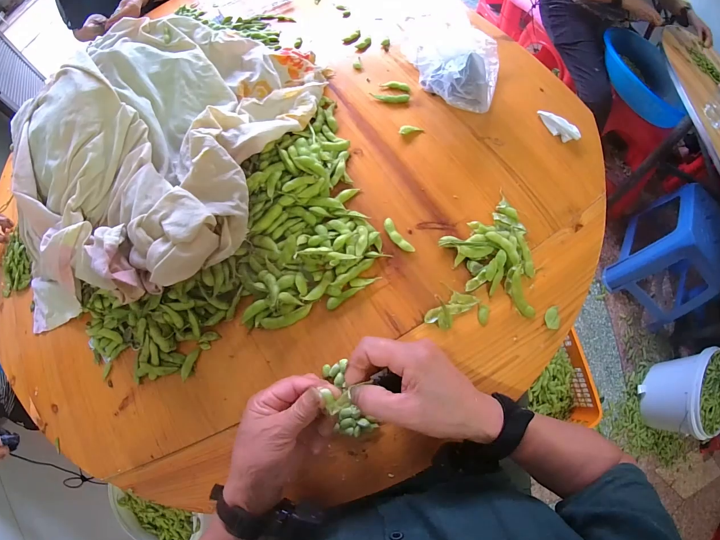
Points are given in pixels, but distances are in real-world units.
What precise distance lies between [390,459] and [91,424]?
0.389 meters

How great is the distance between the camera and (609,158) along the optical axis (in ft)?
4.284

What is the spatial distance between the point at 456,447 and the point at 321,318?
7.60 inches

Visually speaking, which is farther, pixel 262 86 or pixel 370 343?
pixel 262 86

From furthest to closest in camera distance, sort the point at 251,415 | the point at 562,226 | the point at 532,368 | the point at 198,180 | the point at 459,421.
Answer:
the point at 562,226 > the point at 532,368 > the point at 198,180 > the point at 251,415 > the point at 459,421

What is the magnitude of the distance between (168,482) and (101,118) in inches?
17.50

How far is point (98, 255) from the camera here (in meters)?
0.255

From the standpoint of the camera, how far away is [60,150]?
284 millimetres

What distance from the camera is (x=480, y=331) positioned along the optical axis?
14.15 inches

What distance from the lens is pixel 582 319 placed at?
111.9 cm

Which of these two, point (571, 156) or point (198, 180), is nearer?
point (198, 180)

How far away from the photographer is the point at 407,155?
0.425m

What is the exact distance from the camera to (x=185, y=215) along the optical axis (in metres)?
0.291

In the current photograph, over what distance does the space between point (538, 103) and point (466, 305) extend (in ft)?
1.140

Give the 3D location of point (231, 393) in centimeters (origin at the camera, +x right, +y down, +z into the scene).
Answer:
(-13.9, 13.6, 34.9)

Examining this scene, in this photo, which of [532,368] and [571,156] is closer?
[532,368]

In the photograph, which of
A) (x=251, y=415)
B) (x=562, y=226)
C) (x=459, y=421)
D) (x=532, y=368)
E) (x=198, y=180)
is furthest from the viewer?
(x=562, y=226)

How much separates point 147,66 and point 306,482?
53.3 cm

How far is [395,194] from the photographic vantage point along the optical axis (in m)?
0.409

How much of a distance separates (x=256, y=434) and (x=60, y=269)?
11.30 inches

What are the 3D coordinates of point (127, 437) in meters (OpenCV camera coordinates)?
(-0.284, 0.212, 0.329)

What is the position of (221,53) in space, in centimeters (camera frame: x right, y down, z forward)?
(-18.3, -30.5, 39.2)

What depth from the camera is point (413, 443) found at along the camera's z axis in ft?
1.097
